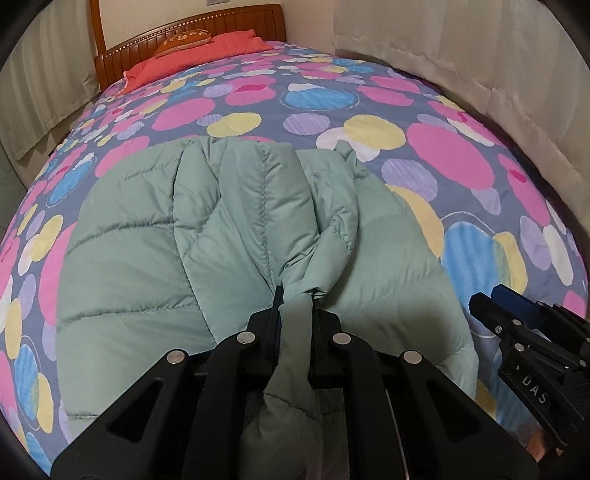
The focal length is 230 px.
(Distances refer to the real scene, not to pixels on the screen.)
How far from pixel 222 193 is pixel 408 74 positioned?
2.537 ft

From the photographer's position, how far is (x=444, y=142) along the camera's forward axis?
0.30 metres

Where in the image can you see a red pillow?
[207,51]

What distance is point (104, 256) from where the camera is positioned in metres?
0.13

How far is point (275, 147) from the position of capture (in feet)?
0.44

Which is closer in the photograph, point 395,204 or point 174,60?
point 395,204

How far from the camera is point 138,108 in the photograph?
0.52 metres

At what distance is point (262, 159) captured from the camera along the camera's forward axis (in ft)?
0.43

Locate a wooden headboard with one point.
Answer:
(192, 26)

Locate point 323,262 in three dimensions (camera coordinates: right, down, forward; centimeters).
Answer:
(1.4, 1.2, 11.1)

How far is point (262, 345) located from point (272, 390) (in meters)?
0.02

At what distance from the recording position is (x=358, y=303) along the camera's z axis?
0.12 metres

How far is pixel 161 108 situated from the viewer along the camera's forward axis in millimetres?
463

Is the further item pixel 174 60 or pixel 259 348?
pixel 174 60

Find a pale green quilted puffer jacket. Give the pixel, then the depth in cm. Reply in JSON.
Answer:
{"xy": [155, 266], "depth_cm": 13.3}

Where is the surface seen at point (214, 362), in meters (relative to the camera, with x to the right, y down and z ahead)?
(-0.025, 0.038, 0.060)

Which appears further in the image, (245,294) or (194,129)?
(194,129)

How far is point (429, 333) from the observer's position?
0.10 m

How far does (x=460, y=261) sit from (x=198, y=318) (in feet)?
0.77

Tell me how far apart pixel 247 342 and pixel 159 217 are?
124mm
